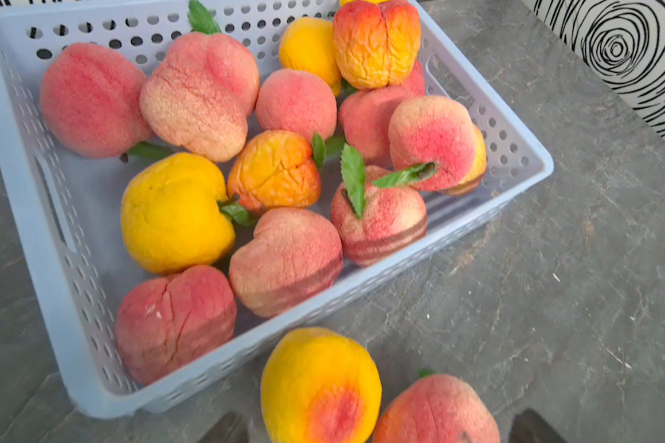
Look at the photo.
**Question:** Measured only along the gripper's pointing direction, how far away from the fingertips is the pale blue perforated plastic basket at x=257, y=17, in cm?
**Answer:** 31.7 centimetres.

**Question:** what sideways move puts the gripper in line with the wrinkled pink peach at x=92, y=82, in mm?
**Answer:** Left 187 millimetres.

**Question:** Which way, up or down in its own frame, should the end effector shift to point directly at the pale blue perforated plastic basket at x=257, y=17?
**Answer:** Up.

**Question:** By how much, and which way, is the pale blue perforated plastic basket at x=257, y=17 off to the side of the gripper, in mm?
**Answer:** Left 108 millimetres.

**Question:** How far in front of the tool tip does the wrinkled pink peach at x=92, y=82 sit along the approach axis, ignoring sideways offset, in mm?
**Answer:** 198 millimetres.

